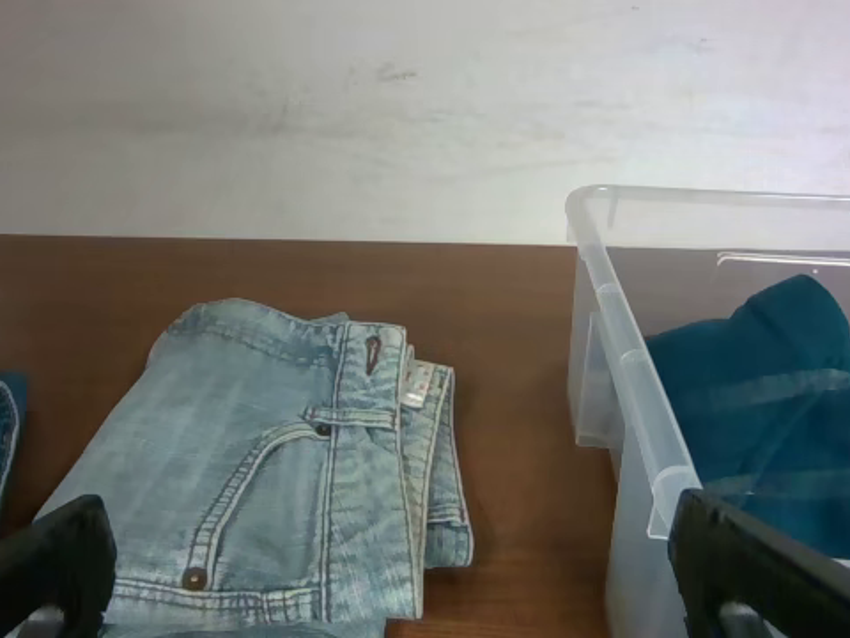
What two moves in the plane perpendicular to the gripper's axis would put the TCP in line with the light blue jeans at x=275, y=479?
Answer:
left 60 millimeters, down 126 millimeters
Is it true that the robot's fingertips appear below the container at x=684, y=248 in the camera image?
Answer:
yes
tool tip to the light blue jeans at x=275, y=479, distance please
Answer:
207 millimeters
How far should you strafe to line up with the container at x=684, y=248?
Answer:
right 181 millimeters
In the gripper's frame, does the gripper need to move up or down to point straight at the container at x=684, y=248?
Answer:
down
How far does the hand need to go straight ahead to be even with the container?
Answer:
272 millimeters
